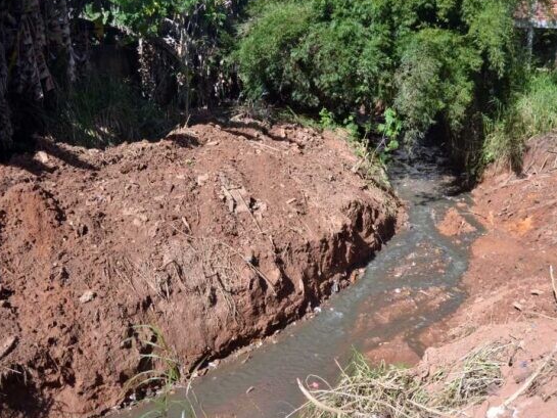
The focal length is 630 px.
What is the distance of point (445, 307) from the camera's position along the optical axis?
821 cm

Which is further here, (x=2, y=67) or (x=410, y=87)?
(x=410, y=87)

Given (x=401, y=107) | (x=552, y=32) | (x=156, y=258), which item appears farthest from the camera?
(x=552, y=32)

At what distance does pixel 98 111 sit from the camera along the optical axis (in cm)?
943

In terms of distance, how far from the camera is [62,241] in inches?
281

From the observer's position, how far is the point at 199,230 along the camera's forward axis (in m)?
7.89

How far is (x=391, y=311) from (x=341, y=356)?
1.23 m

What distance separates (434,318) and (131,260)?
3830 mm

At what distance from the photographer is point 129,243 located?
292 inches

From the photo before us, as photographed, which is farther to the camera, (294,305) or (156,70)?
(156,70)

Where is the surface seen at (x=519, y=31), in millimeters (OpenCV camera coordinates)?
(4827, -3562, 12284)

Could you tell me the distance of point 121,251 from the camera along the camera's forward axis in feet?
23.9

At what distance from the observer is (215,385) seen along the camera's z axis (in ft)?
22.2

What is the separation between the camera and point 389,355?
23.5 feet

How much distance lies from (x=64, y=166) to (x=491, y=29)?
285 inches

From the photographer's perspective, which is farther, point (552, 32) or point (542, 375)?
point (552, 32)

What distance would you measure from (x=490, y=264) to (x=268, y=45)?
16.7 ft

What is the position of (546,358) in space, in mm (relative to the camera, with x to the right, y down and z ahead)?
(2207, 1231, 5070)

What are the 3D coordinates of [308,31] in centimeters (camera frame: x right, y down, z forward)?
(51, -306, 1075)

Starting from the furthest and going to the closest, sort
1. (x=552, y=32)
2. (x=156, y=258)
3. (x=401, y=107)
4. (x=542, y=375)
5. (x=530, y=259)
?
(x=552, y=32) > (x=401, y=107) > (x=530, y=259) > (x=156, y=258) > (x=542, y=375)

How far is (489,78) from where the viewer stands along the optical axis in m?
12.1

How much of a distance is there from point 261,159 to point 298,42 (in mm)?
2489

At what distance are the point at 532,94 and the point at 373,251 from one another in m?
5.04
